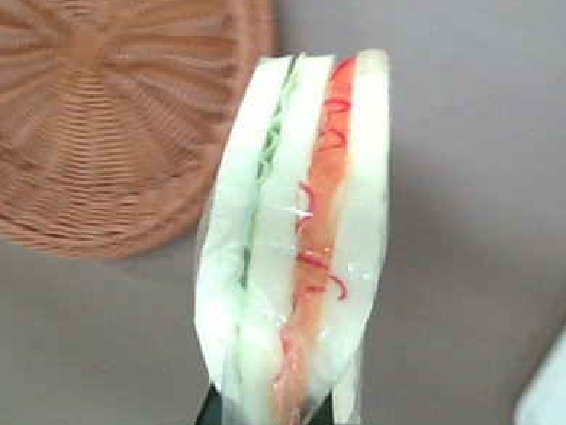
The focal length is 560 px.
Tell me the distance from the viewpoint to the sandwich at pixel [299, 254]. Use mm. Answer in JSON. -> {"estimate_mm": 151}
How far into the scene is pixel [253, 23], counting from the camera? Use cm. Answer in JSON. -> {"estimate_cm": 34.7}
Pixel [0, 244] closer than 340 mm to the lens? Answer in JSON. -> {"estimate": false}
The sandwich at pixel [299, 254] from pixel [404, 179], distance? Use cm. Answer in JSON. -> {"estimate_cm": 26.2}
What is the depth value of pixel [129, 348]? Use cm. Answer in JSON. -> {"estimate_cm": 48.4}
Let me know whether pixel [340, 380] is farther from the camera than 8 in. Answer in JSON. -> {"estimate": false}
